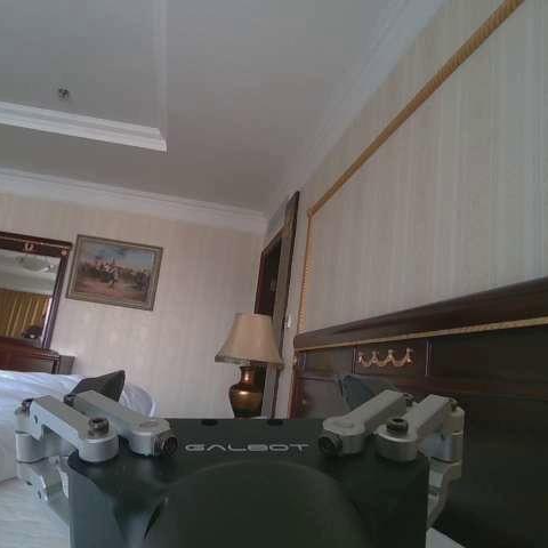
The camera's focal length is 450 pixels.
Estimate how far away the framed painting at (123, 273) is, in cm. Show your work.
Real span ≈ 75.8 cm
Opposite edges: (72, 266), (156, 279)
Apparent span = √((156 - 72)² + (279 - 266)²) = 85 px
Depth = focal length · real span / apparent span = 450 · 75.8 / 85 = 401.3 cm
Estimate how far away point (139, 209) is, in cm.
412.9
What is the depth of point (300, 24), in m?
1.949
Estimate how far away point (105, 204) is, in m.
4.107
